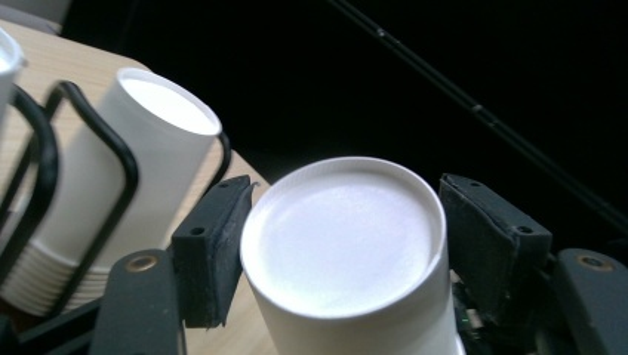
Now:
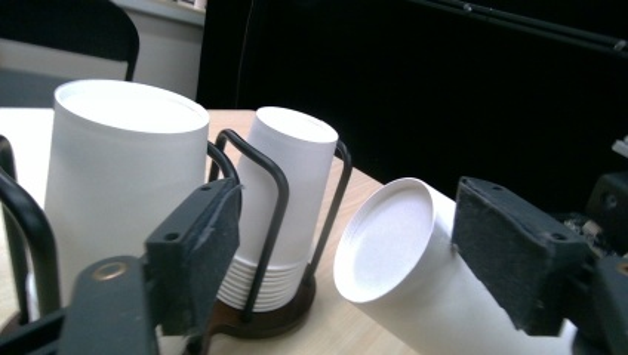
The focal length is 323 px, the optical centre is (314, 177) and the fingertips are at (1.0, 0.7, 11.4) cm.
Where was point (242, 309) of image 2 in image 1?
[43, 316]
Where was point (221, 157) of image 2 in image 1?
[39, 118]
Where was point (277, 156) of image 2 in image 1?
[133, 137]
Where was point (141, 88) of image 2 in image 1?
out of view
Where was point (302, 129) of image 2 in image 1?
[177, 111]
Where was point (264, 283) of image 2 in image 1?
[83, 287]
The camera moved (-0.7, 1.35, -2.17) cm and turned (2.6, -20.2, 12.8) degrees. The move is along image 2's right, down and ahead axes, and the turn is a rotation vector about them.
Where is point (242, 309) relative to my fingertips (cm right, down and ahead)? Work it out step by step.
Match in image 1: (43, 316)
Lens distortion: small
Corrected for the turn = (43, 316) rotated by (-2.6, 20.2, -12.8) degrees = (224, 344)
Disparity in y = 344 - 309 = 35 px
Pixels from centre = 344 - 177 = 167 px
Depth = (focal length × move down - pixels from centre × move ahead) / disparity = (323 × 1.35 - 167 × (-2.17)) / 35 = (436.05 - (-362.39)) / 35 = 798.44 / 35 = 22.8 cm
Right of the camera = (x - centre x) × depth / focal length = (242 - 314) × 22.8 / 323 = -5.1 cm
Down from the camera = (y - centre y) × depth / focal length = (309 - 177) × 22.8 / 323 = 9.3 cm
From the fingertips = (right, down, depth) - fingertips = (-5.1, 9.3, 22.8) - (1.0, 0.7, 11.4) = (-6.1, 8.6, 11.4) cm
Between the fingers? no
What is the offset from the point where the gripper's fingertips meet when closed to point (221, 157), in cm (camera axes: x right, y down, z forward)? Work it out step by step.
Match in image 1: (39, 118)
Lens distortion: small
Corrected for the turn = (39, 118) rotated by (-2.6, 20.2, -12.8) degrees = (192, 182)
Disparity in x = 192 - 221 = -29 px
Pixels from centre = 192 - 314 = -122 px
Depth = (focal length × move right - pixels from centre × move ahead) / disparity = (323 × (-0.7) - (-122) × (-2.17)) / (-29) = (-226.1 - 264.74) / (-29) = -490.84 / (-29) = 16.9 cm
Right of the camera = (x - centre x) × depth / focal length = (221 - 314) × 16.9 / 323 = -4.9 cm
Down from the camera = (y - centre y) × depth / focal length = (157 - 177) × 16.9 / 323 = -1.0 cm
From the fingertips = (right, down, depth) - fingertips = (-4.9, -1.0, 16.9) - (1.0, 0.7, 11.4) = (-5.9, -1.7, 5.5) cm
Between the fingers? no
